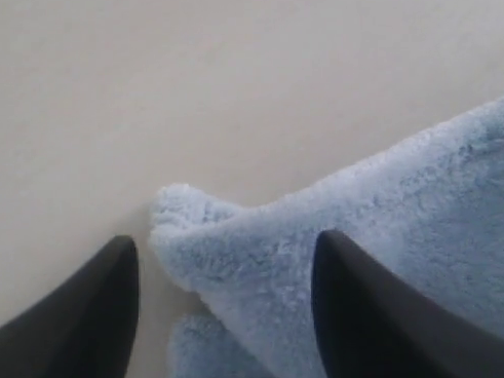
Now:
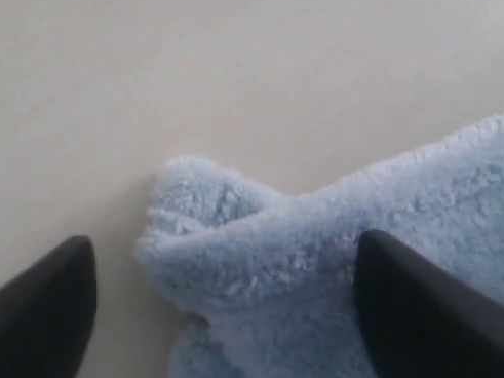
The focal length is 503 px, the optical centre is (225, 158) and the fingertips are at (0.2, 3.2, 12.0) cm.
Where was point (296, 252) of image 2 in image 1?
[279, 241]
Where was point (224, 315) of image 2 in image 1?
[219, 293]
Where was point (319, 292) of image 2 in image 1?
[296, 273]
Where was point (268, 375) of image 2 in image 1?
[255, 343]
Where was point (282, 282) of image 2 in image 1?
[265, 266]
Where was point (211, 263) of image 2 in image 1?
[210, 251]
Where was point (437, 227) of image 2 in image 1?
[390, 220]
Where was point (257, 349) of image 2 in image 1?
[245, 319]
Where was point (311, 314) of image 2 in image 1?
[285, 293]
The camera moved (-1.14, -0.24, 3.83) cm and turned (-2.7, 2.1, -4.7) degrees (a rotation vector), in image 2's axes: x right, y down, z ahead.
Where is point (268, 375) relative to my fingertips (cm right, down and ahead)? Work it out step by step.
Match in image 1: (255, 343)
Lens distortion: small
Without the rotation = (255, 343) rotated by (2.7, -2.1, 4.7) degrees = (222, 317)
Parallax in y = 317 - 375 = -58 px
Pixels from centre = 317 - 158 = 159 px
Depth = (focal length · move down - pixels from centre · move ahead) / parallax = (503 · (-0.24) - 159 · 3.83) / (-58) = (-120.72 - 608.97) / (-58) = -729.69 / (-58) = 12.6 cm
Right of the camera = (x - centre x) · depth / focal length = (268 - 225) · 12.6 / 503 = 1.1 cm
Down from the camera = (y - centre y) · depth / focal length = (375 - 158) · 12.6 / 503 = 5.4 cm
Offset = (right, down, depth) - fingertips = (1.1, 5.4, 12.6) - (0.2, 3.2, 12.0) = (0.9, 2.2, 0.6) cm
Between the fingers? no
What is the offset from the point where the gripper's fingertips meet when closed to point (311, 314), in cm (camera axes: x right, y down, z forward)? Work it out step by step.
Match in image 1: (285, 293)
Lens distortion: small
Without the rotation = (285, 293) rotated by (2.7, -2.1, 4.7) degrees = (256, 271)
Parallax in x = 256 - 311 = -55 px
Pixels from centre = 256 - 225 = 31 px
Depth = (focal length · move right - pixels from centre · move ahead) / parallax = (503 · (-1.14) - 31 · 3.83) / (-55) = (-573.42 - 118.73) / (-55) = -692.15 / (-55) = 12.6 cm
Right of the camera = (x - centre x) · depth / focal length = (311 - 225) · 12.6 / 503 = 2.2 cm
Down from the camera = (y - centre y) · depth / focal length = (314 - 158) · 12.6 / 503 = 3.9 cm
Offset = (right, down, depth) - fingertips = (2.2, 3.9, 12.6) - (0.2, 3.2, 12.0) = (2.0, 0.7, 0.6) cm
Between the fingers? yes
